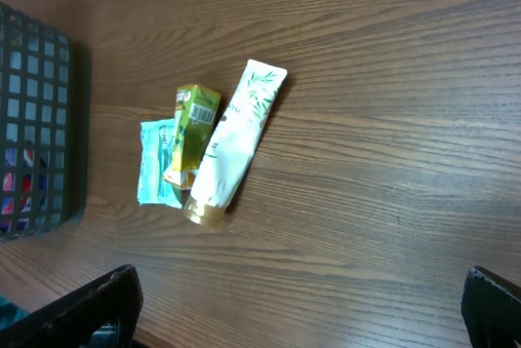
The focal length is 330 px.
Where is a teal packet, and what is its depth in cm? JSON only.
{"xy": [155, 193], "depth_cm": 46.8}
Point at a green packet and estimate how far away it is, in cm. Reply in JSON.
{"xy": [198, 100], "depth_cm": 41.8}
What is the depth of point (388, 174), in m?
0.353
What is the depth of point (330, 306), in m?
0.374
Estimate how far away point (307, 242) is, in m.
0.392
